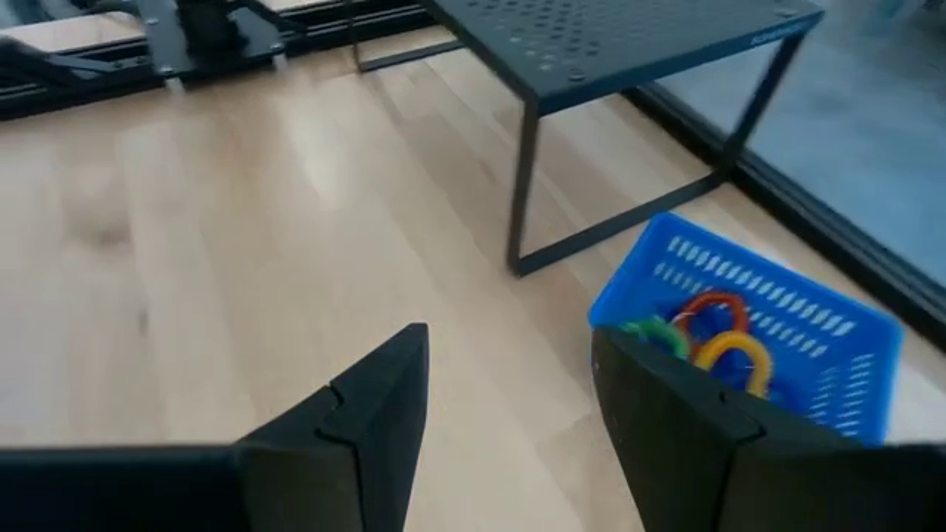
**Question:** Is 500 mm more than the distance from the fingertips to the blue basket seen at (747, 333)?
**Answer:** yes

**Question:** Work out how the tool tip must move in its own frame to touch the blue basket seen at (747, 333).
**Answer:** 163 mm right, 91 mm down and 172 mm forward

